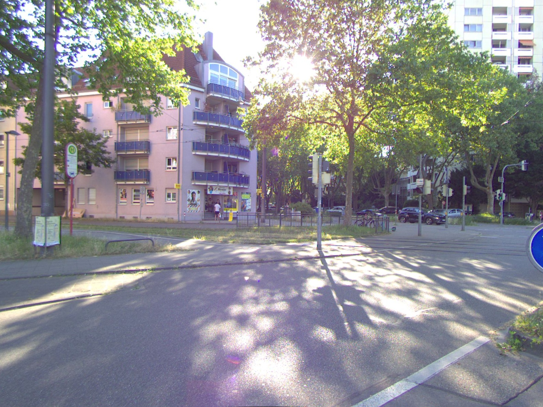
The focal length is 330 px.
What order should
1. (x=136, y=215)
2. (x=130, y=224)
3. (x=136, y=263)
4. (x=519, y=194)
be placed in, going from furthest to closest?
1. (x=519, y=194)
2. (x=136, y=215)
3. (x=130, y=224)
4. (x=136, y=263)

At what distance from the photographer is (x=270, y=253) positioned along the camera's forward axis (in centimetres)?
1055

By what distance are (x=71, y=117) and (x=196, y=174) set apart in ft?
47.5

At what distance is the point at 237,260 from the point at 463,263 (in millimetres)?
6332

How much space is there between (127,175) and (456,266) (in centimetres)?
2935

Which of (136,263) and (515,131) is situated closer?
(136,263)

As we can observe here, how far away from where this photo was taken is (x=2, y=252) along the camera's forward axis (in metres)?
9.82

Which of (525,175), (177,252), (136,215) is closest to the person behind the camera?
(177,252)

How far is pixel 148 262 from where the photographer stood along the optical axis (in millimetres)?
8683

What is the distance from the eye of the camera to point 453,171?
56.3 m

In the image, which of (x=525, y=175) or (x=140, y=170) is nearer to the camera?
(x=140, y=170)

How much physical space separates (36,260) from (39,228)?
4.37 ft

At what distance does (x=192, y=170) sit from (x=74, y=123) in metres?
13.5

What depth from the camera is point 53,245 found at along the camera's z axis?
10.8 meters

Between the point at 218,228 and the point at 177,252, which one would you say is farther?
the point at 218,228

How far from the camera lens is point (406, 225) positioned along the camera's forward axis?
2442 centimetres

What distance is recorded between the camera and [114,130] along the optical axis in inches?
1276

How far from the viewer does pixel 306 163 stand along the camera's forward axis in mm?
12818

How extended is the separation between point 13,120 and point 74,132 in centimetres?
1333

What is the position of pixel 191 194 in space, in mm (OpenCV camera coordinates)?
(-7518, -827, 31350)

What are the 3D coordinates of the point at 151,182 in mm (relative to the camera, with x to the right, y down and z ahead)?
(-11289, -1894, 31335)

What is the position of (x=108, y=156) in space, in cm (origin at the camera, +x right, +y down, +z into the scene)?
(-1505, -417, 3075)

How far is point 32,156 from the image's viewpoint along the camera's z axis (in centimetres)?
1224
